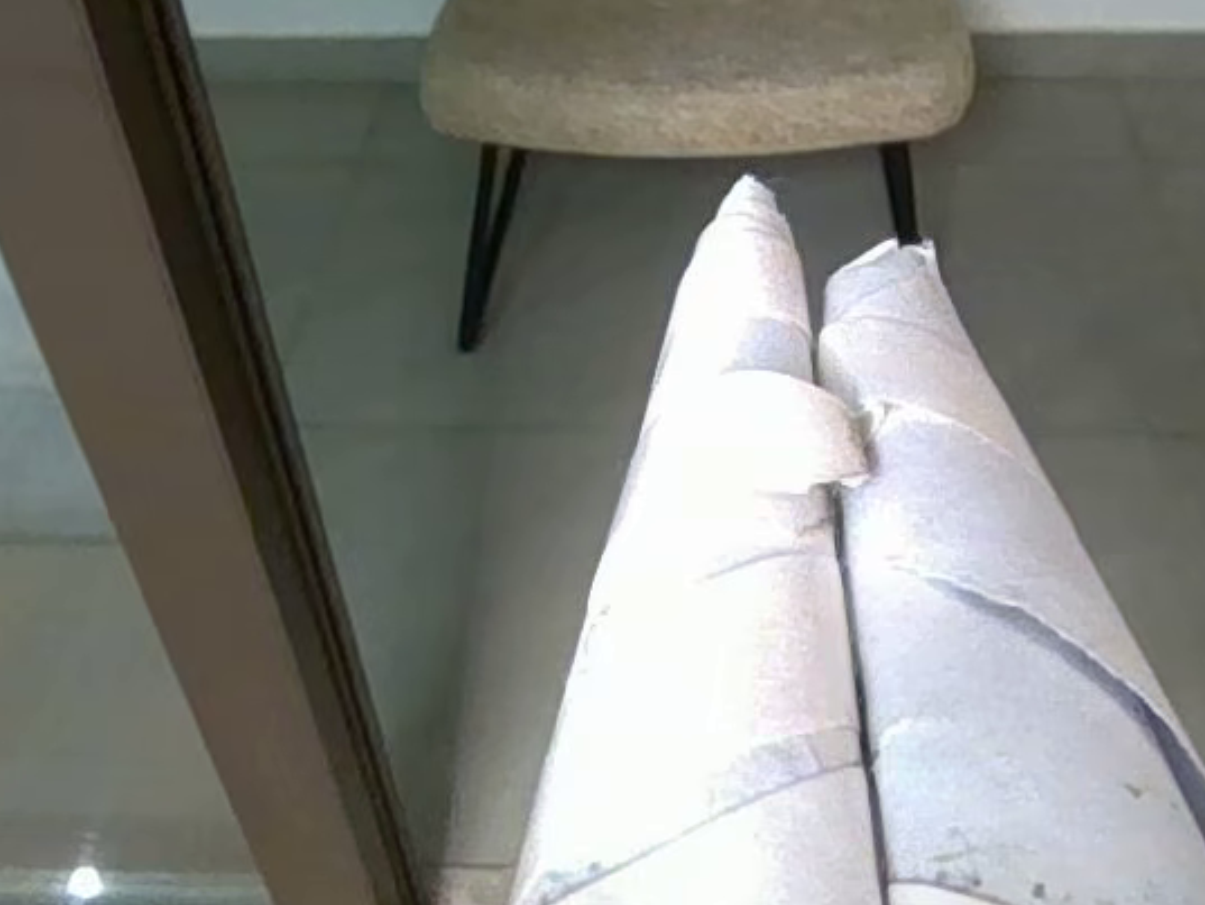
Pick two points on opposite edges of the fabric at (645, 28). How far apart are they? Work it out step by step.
Actual span ≈ 60.8 cm
Endpoints: (433, 31), (962, 24)
Span in pixels = √((962 - 433)² + (31 - 24)²) = 529 px
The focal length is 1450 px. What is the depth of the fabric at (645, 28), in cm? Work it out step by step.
Distance = focal length · actual span / span in pixels = 1450 · 60.8 / 529 = 166.7 cm
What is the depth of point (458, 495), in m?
1.694
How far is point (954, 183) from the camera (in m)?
2.086
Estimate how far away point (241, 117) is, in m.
2.226
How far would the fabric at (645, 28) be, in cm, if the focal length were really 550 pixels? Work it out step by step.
Distance = focal length · actual span / span in pixels = 550 · 60.8 / 529 = 63.2 cm
